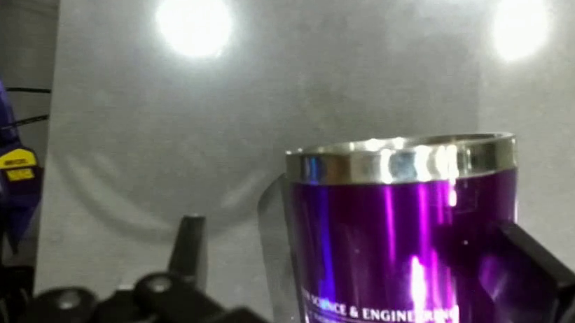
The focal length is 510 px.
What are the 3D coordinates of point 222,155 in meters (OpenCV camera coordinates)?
(-0.032, -0.003, 0.247)

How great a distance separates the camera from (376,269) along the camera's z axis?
0.539 ft

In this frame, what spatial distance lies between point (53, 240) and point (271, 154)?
0.397ft

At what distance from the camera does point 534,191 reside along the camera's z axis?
24.4cm

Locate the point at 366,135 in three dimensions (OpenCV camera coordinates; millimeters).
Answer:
(37, -12, 245)

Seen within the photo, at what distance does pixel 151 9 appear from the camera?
0.247 meters

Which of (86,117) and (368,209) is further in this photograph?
(86,117)

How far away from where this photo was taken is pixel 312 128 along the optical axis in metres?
0.247

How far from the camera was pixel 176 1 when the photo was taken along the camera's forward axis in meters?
0.246

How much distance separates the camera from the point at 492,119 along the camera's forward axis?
24.4 centimetres

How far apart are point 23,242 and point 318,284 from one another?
0.345m

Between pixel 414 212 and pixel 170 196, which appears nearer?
pixel 414 212

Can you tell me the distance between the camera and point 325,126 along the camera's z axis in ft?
0.810

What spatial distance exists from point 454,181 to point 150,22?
16.3cm

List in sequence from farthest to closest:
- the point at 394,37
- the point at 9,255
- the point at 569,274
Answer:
the point at 9,255 > the point at 394,37 > the point at 569,274

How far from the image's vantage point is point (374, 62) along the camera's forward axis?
24.3 centimetres

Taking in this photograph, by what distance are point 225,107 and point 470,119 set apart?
114 millimetres

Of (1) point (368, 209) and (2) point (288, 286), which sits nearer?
(1) point (368, 209)

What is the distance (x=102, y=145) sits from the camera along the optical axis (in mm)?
249

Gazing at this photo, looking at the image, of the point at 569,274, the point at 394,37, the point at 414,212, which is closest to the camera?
the point at 569,274

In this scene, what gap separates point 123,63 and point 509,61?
180mm

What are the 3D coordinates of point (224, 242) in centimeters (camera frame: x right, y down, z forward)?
(-3.1, 4.1, 25.2)

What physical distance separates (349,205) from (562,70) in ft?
0.460
